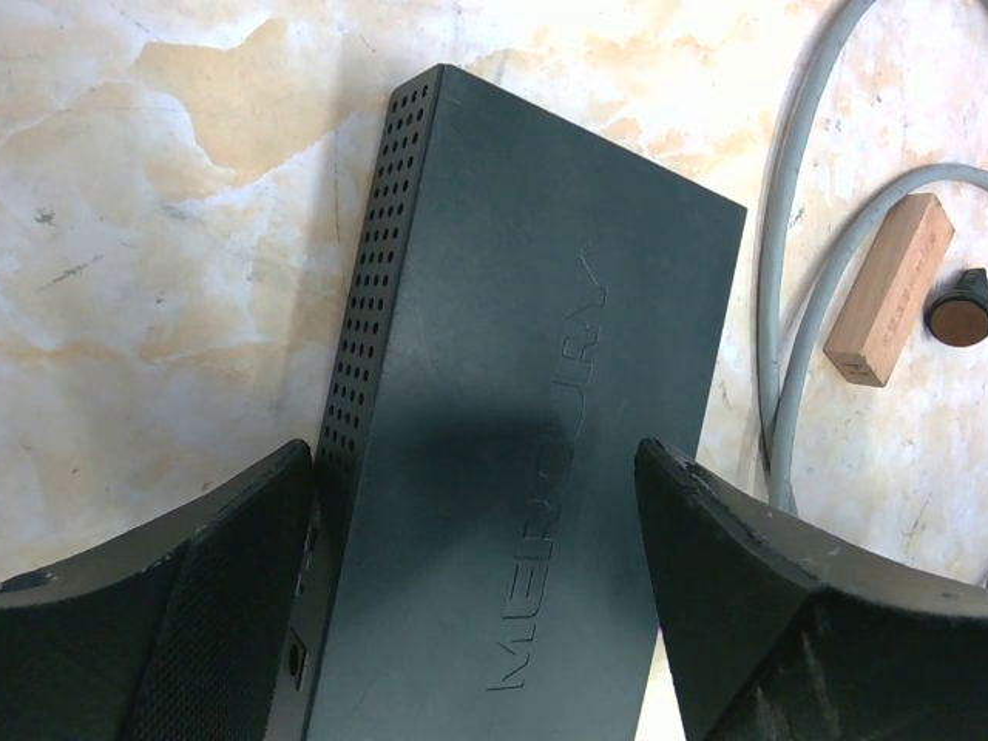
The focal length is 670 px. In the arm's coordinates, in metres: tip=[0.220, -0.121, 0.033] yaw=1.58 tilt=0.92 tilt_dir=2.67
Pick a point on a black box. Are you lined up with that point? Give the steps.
Black box: pixel (542, 286)
Where the gripper would land if lowered straight down: (473, 457)
Error right in the picture ≈ 0.014 m
Error up in the picture ≈ 0.038 m
Picture right, in the arm's axes = (cos(yaw), sin(yaw)) = (cos(1.58), sin(1.58)) = (-0.009, 1.000)
Picture up, in the arm's axes = (-sin(yaw), cos(yaw)) = (-1.000, -0.009)
Move = error right · picture right + error up · picture up = 0.014 · (-0.009, 1.000) + 0.038 · (-1.000, -0.009) = (-0.038, 0.014) m
New position = tip + move = (0.220, -0.121) + (-0.038, 0.014) = (0.182, -0.107) m
Distance to move = √((-0.038)² + 0.014²) = 0.040 m
Lined up (within 0.02 m)? 0.040 ≥ 0.02, so no
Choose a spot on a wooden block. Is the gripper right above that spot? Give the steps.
Wooden block: pixel (914, 235)
Where the gripper would land if lowered straight down: (473, 457)
Error right in the picture ≈ 0.200 m
Error up in the picture ≈ 0.062 m
Picture right, in the arm's axes = (cos(yaw), sin(yaw)) = (cos(1.58), sin(1.58)) = (-0.009, 1.000)
Picture up, in the arm's axes = (-sin(yaw), cos(yaw)) = (-1.000, -0.009)
Move = error right · picture right + error up · picture up = 0.200 · (-0.009, 1.000) + 0.062 · (-1.000, -0.009) = (-0.064, 0.199) m
New position = tip + move = (0.220, -0.121) + (-0.064, 0.199) = (0.156, 0.078) m
Distance to move = √((-0.064)² + 0.199²) = 0.209 m
Lined up (within 0.02 m)? 0.209 ≥ 0.02, so no
